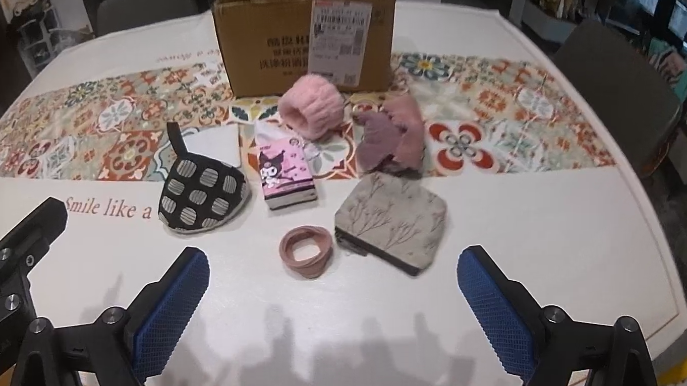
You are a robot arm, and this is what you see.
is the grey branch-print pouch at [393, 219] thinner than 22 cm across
Yes.
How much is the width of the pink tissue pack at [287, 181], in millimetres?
About 49 mm.
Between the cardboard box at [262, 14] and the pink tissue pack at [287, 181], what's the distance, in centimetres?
About 20.9 cm.
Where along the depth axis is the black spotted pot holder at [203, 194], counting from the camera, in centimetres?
About 28.1 cm.
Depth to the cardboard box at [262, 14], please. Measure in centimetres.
About 34.8 cm.
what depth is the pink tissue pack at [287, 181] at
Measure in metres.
About 0.305 m.
